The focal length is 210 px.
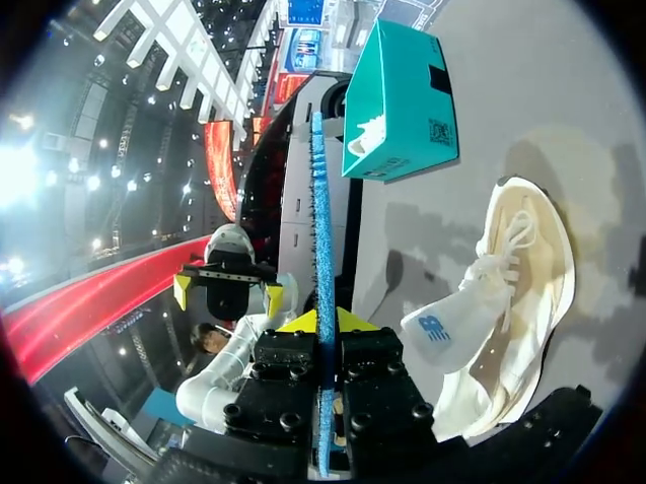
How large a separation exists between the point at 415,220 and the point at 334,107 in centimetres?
252.9

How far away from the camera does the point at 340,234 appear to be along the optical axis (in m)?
2.66

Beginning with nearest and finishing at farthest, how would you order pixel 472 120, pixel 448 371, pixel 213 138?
1. pixel 448 371
2. pixel 472 120
3. pixel 213 138

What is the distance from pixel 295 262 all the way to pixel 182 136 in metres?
5.16

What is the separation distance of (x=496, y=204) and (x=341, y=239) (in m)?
2.51

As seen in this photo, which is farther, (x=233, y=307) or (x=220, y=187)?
(x=220, y=187)

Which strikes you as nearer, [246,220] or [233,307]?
[233,307]

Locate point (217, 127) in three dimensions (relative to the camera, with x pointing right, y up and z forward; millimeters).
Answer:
(-3224, 3419, 5269)

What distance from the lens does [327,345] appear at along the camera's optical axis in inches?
3.24

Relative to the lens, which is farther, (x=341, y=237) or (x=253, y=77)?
(x=253, y=77)

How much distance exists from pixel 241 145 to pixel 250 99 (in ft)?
5.54

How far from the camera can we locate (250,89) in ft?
18.12

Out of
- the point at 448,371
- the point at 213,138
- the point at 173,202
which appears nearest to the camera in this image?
the point at 448,371

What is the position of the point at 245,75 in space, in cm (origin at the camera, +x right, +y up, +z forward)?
(-266.5, 557.0, 530.8)

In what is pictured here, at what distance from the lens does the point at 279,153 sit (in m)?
2.45

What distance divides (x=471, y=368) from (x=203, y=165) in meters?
7.09

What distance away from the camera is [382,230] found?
0.66 metres

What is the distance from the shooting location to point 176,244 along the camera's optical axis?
5212 mm

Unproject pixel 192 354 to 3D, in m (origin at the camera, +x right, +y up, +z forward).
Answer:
(-4.237, -3.698, 5.324)

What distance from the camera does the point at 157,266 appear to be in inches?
172.27

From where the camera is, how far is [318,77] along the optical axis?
231.3 cm

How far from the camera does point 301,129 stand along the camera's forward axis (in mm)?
2368

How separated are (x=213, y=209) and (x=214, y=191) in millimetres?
595
